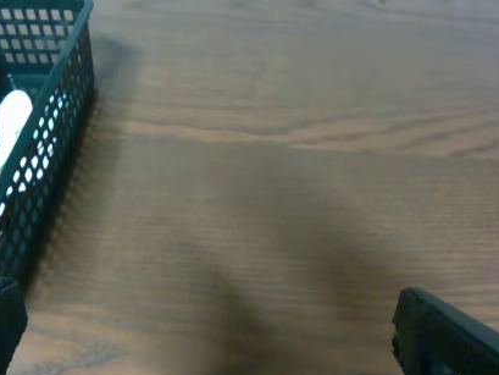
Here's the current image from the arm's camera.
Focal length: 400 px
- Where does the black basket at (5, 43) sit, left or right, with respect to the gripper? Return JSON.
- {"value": "left"}
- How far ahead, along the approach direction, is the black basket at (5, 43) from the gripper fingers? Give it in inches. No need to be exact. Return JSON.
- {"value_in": 13}
